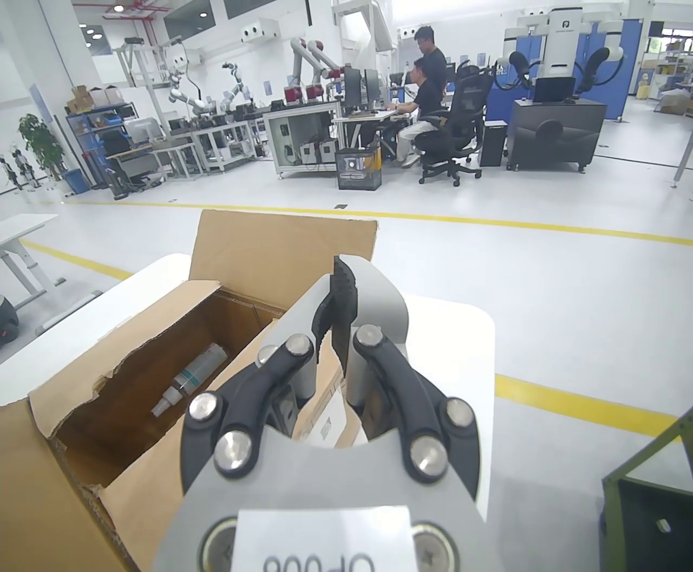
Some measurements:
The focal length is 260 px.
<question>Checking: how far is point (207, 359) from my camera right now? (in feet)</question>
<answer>Roughly 1.5 ft.</answer>
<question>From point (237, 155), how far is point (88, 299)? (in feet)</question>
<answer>That's roughly 13.8 ft.</answer>
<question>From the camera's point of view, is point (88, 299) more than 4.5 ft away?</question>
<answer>yes</answer>
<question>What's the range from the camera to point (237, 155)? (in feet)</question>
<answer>Roughly 17.1 ft.</answer>
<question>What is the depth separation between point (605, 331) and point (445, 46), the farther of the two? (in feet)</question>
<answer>Point (445, 46) is farther by 10.9 ft.</answer>
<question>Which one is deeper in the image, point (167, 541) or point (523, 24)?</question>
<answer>I'd go with point (523, 24).</answer>
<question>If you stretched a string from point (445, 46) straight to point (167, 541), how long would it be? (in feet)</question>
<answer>Roughly 21.1 ft.</answer>
